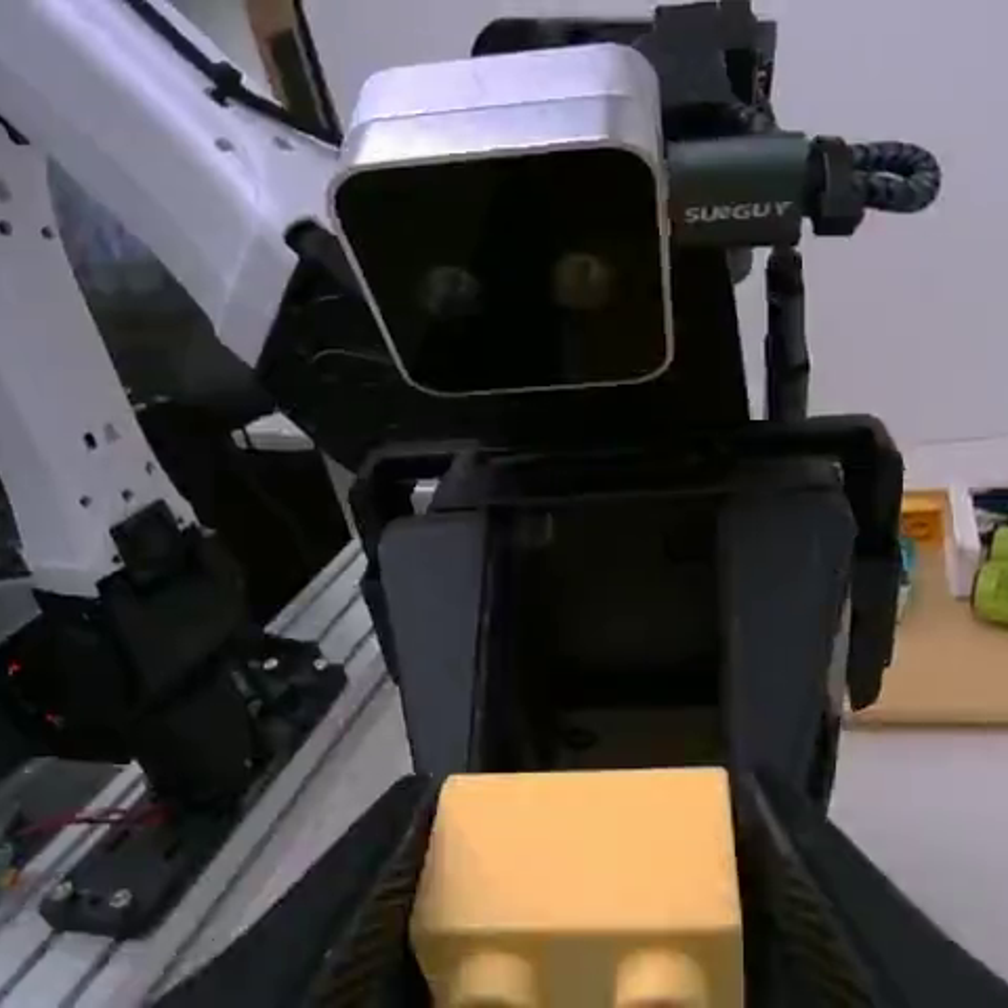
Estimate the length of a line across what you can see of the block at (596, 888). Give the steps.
Actual size ≈ 3.0 cm
Edge pixels: (418, 888), (738, 888)
Size in the image = 738 - 418 = 320 px
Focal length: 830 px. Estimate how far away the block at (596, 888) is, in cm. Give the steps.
Depth = focal length · actual size / size in the image = 830 · 3.0 / 320 = 7.8 cm
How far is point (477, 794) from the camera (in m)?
0.086
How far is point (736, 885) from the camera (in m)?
0.076
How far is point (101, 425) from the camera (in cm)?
37.3
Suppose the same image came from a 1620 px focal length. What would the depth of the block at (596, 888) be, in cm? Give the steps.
Depth = focal length · actual size / size in the image = 1620 · 3.0 / 320 = 15.2 cm
